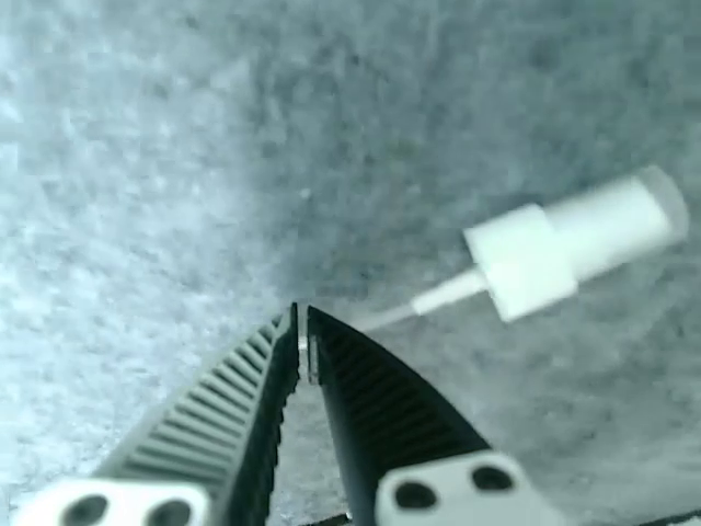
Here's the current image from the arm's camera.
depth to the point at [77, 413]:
15 centimeters
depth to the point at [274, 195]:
10 centimeters
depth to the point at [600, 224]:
11 centimeters
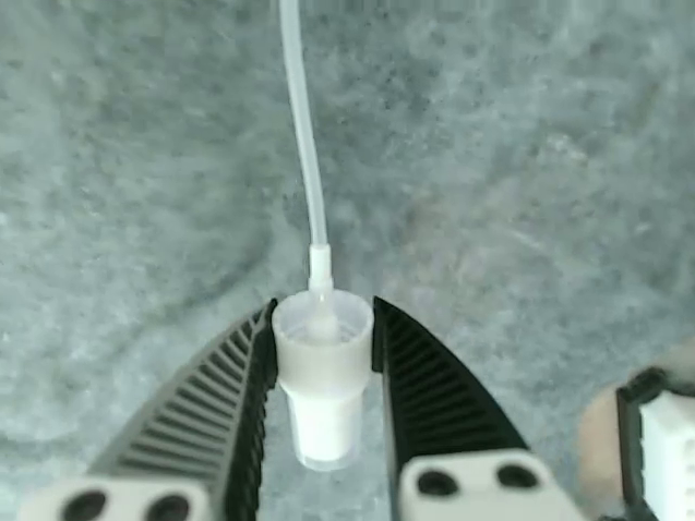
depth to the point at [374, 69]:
11 centimeters
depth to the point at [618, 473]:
17 centimeters
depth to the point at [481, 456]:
8 centimeters
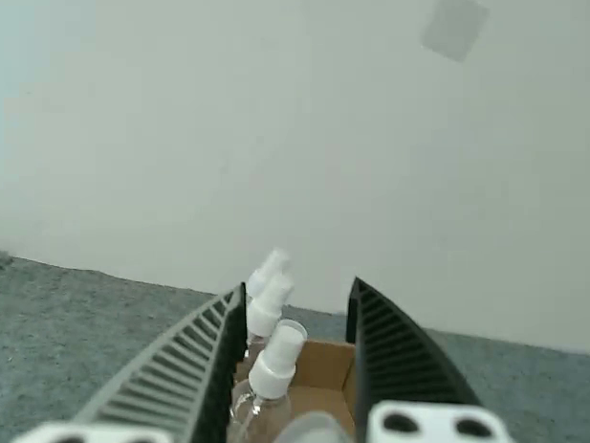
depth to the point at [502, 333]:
67 centimeters
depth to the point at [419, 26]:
47 centimeters
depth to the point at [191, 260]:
58 centimeters
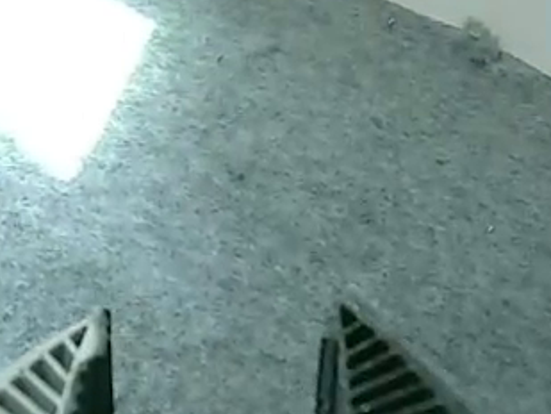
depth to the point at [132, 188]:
29 centimeters
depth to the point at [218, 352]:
25 centimeters
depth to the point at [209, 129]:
32 centimeters
